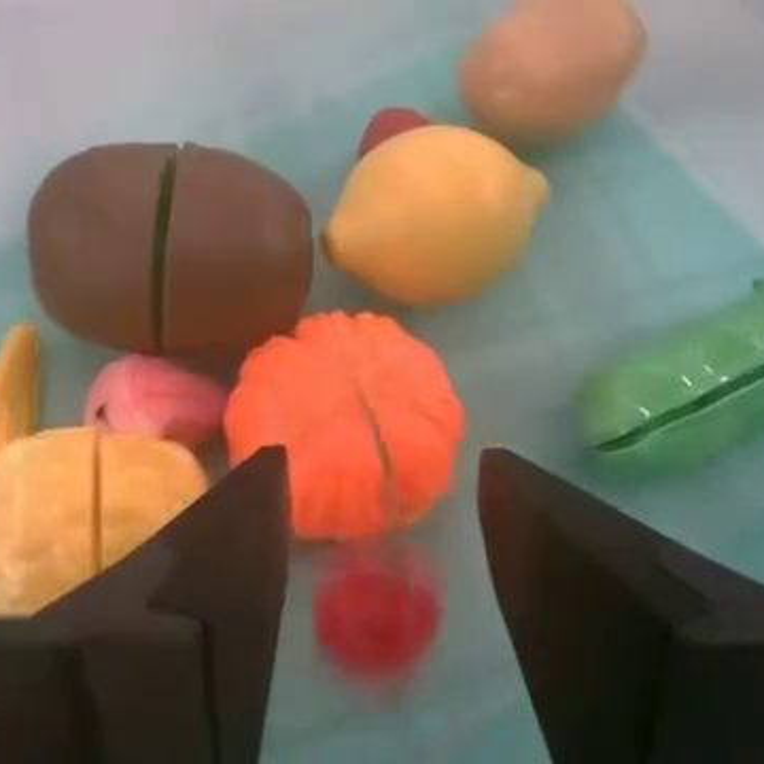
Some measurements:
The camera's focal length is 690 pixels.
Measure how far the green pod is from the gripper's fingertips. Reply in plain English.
The gap from the gripper tips to the green pod is around 9.9cm.

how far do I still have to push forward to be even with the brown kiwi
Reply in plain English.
Measured along the approach axis, the fingertips are short of the brown kiwi by 4.8cm.

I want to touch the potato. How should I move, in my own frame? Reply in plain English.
In the end effector's own frame, reaching the potato takes a move of 5.3cm right, 7.0cm up and 10.4cm forward.

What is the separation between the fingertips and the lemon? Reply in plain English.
The separation between the fingertips and the lemon measures 7.8cm.

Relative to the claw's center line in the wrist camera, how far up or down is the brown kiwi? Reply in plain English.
In the gripper's frame, the brown kiwi sits relative to its pointing line, up or down, at 3.1cm up.

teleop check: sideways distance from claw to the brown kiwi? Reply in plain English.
The left-right offset of the brown kiwi with respect to the end effector is 4.0cm left.

